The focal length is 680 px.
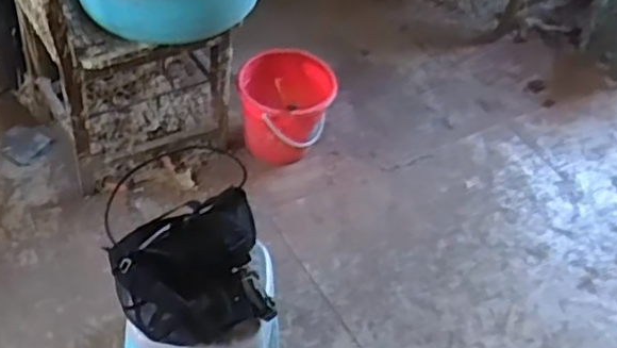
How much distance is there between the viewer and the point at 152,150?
188.0cm

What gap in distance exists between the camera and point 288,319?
165.5 cm

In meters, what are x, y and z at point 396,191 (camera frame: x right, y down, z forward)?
(0.242, 0.056, 2.070)

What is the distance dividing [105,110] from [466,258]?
3.785ft

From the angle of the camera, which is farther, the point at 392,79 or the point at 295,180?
the point at 392,79

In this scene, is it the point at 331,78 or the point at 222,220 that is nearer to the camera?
the point at 222,220

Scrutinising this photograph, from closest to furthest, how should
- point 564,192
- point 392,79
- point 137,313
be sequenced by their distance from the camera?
point 137,313 < point 564,192 < point 392,79

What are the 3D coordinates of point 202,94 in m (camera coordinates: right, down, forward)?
(-0.340, -0.247, 2.132)

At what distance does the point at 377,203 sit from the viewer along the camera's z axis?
6.591 feet

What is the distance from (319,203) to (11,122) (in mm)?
997

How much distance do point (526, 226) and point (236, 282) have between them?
107.0 centimetres

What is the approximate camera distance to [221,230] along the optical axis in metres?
1.232

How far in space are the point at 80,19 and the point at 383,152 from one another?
0.995 m

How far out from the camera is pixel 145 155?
1.873 metres

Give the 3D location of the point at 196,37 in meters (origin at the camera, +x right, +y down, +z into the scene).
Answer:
(-0.264, -0.309, 1.572)

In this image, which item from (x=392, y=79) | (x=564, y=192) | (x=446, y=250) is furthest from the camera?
(x=392, y=79)

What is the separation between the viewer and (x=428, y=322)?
1688 mm

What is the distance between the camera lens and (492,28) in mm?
2705

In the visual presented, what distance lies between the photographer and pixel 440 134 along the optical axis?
2.330 meters

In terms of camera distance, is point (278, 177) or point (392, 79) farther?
point (392, 79)

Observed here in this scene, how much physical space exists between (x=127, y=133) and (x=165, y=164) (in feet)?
0.515

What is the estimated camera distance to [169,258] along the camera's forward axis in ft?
3.966

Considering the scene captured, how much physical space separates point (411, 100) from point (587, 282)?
0.834 metres
